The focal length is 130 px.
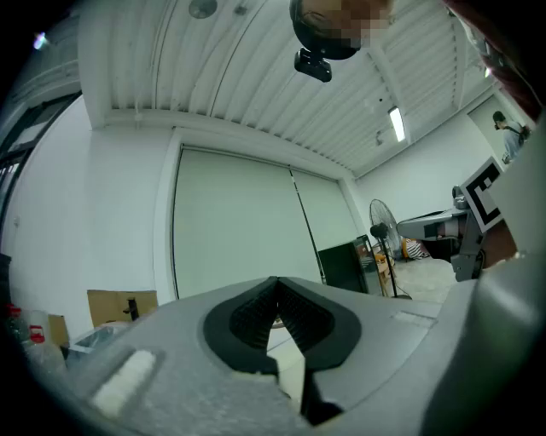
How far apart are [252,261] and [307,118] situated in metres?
2.237

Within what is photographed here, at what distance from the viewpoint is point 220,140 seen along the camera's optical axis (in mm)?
1483

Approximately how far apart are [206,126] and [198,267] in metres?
1.629

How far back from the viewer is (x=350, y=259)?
0.978 meters

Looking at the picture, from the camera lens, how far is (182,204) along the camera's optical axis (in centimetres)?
113.6

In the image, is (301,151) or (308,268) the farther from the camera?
(301,151)

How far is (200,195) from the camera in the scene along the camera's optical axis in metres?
1.266

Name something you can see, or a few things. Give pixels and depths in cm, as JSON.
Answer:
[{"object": "standing fan", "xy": [382, 232], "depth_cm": 132.1}]

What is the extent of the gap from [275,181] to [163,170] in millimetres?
1467

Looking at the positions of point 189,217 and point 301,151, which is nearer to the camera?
point 189,217

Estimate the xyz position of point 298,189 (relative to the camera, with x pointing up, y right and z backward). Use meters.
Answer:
(0.473, 0.414, -2.208)

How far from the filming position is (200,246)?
110.1 cm

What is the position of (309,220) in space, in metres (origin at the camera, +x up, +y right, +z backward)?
(-0.076, 0.566, -2.056)

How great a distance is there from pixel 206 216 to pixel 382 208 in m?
2.105

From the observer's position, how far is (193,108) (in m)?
1.160

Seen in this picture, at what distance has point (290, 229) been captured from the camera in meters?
1.774

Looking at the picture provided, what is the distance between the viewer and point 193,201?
47.45 inches
